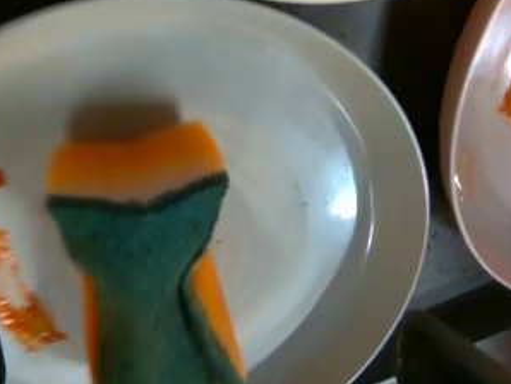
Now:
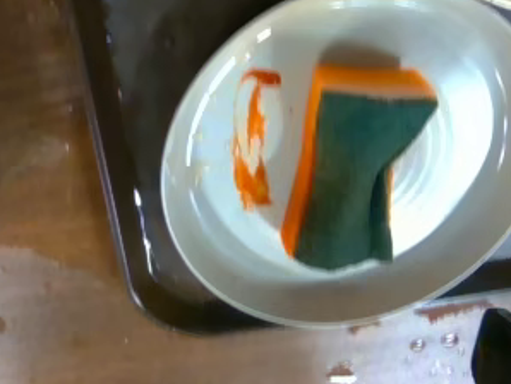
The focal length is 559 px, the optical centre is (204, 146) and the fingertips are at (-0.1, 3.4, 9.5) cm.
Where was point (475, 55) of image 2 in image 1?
[292, 75]
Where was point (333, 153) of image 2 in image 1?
[99, 285]
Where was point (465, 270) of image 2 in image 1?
[359, 364]
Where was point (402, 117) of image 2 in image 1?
[173, 219]
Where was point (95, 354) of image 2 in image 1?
out of view
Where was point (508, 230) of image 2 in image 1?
[406, 301]
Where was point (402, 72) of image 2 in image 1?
[179, 132]
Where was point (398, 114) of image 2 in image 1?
[164, 217]
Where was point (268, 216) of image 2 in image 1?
[68, 352]
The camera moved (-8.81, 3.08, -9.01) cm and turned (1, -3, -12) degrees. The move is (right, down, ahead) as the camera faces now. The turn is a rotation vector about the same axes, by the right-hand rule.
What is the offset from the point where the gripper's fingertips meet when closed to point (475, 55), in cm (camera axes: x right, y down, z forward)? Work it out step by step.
In image 1: (292, 75)
Lens distortion: small
Corrected for the turn = (292, 75) rotated by (-1, 3, 12) degrees = (334, 107)
Parallax in x = 334 - 475 = -141 px
Pixels from centre = 334 - 204 = 130 px
Depth = (focal length × move right - pixels from centre × move ahead) / parallax = (559 × (-8.81) - 130 × (-9.01)) / (-141) = (-4924.79 - (-1171.3)) / (-141) = -3753.49 / (-141) = 26.6 cm
Right of the camera = (x - centre x) × depth / focal length = (475 - 204) × 26.6 / 559 = 12.9 cm
Down from the camera = (y - centre y) × depth / focal length = (55 - 146) × 26.6 / 559 = -4.3 cm
From the fingertips = (right, down, depth) - fingertips = (12.9, -4.3, 26.6) - (-0.1, 3.4, 9.5) = (13.0, -7.7, 17.1) cm
Between the fingers? no
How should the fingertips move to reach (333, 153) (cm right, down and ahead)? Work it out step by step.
In image 1: (99, 285)
Lens distortion: small
Corrected for the turn = (99, 285) rotated by (-1, 3, 12) degrees = (101, 272)
Parallax in x = 101 - 333 = -232 px
Pixels from centre = 101 - 204 = -103 px
Depth = (focal length × move right - pixels from centre × move ahead) / parallax = (559 × (-8.81) - (-103) × (-9.01)) / (-232) = (-4924.79 - 928.03) / (-232) = -5852.82 / (-232) = 25.2 cm
Right of the camera = (x - centre x) × depth / focal length = (333 - 204) × 25.2 / 559 = 5.8 cm
Down from the camera = (y - centre y) × depth / focal length = (153 - 146) × 25.2 / 559 = 0.3 cm
From the fingertips = (right, down, depth) - fingertips = (5.8, 0.3, 25.2) - (-0.1, 3.4, 9.5) = (5.9, -3.1, 15.7) cm
Between the fingers? no
